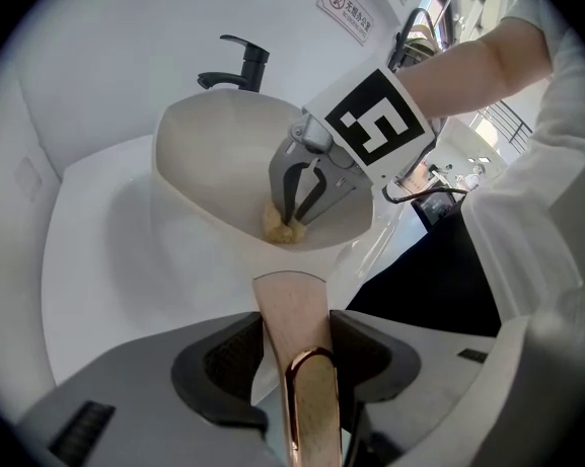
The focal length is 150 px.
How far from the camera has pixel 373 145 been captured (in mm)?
94

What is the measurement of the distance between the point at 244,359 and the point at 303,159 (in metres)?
0.170

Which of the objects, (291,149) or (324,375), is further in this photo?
(291,149)

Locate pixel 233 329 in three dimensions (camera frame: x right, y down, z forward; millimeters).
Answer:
(-27, 44, 61)

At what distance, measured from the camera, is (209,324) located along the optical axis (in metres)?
0.062

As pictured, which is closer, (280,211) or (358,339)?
(358,339)

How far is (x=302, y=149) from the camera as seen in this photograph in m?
0.142

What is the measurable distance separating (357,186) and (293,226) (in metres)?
0.094

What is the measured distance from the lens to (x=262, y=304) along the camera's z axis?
0.087 meters

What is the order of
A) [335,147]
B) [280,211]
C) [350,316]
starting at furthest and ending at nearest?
[280,211], [335,147], [350,316]

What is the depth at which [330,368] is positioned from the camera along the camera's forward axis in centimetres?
7.2

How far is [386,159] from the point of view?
0.097 m

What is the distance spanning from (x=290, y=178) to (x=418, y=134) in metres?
0.137

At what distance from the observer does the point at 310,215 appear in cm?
19.6

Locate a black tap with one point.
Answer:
(251,68)

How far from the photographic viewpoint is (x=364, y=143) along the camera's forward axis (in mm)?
97

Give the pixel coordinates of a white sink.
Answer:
(92, 278)

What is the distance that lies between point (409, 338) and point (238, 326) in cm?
7.7

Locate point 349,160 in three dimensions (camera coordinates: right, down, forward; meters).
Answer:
(0.052, -0.068, 0.129)
